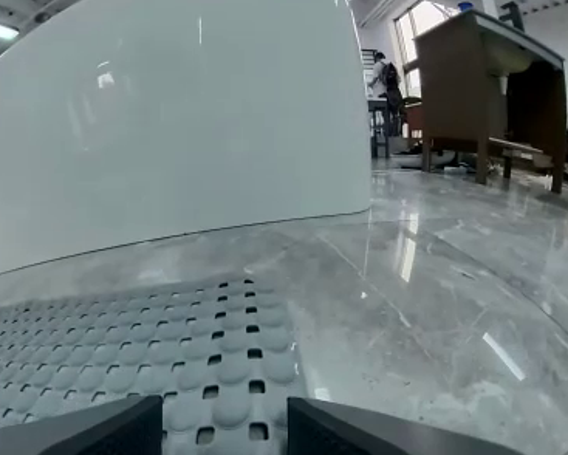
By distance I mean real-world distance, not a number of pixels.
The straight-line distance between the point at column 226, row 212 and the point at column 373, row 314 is 32.9 cm.
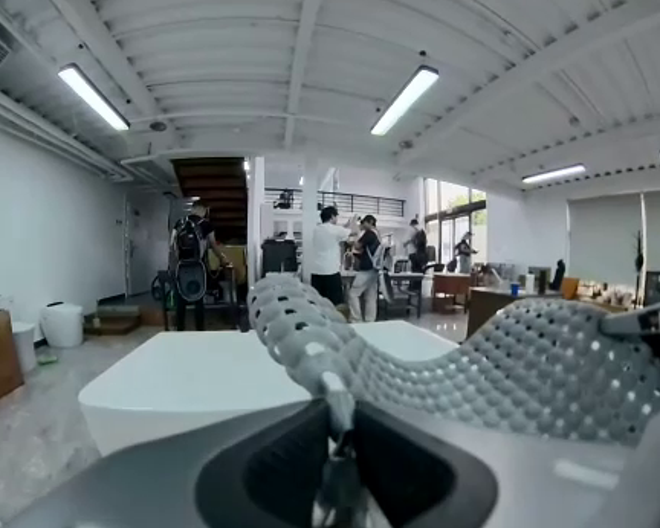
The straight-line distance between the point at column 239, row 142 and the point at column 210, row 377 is 334.5 cm.
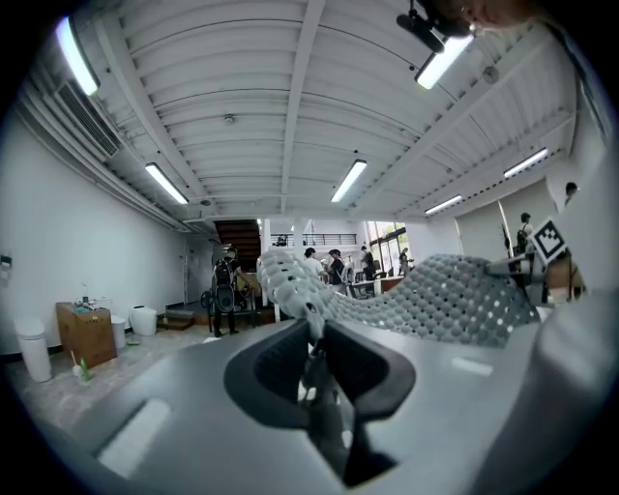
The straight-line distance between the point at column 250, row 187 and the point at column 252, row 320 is 268.5 cm.
